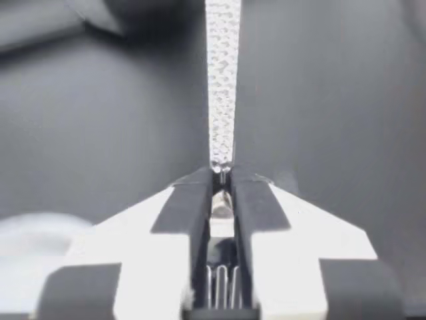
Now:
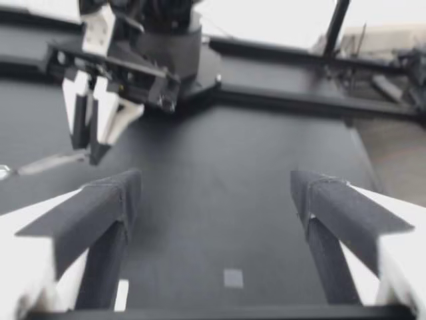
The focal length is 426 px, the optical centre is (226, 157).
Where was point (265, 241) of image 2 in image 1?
[312, 140]
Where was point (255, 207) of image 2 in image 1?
[294, 108]
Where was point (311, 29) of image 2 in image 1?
out of view
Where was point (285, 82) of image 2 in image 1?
out of view
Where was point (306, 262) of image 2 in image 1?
[362, 148]
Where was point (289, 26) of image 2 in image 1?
out of view
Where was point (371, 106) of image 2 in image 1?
out of view
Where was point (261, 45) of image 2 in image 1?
out of view
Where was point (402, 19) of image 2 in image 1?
out of view
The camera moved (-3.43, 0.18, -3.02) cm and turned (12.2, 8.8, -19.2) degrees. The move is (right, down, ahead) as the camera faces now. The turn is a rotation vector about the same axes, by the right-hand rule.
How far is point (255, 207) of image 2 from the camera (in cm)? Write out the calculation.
In image 1: (294, 108)
Lens distortion: small
With the camera's turn undone = (294, 108) rotated by (-12.2, -8.8, 19.2) degrees = (226, 212)
Disparity in x = 226 - 255 = -29 px
Pixels from centre = 226 - 226 = 0 px
Depth = (focal length × move right - pixels from centre × move ahead) / disparity = (426 × (-3.43) - 0 × (-3.02)) / (-29) = (-1461.18 - 0) / (-29) = -1461.18 / (-29) = 50.4 cm
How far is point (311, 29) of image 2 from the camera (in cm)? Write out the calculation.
In image 1: out of view, so can't triangulate
Depth ≈ 85.1 cm
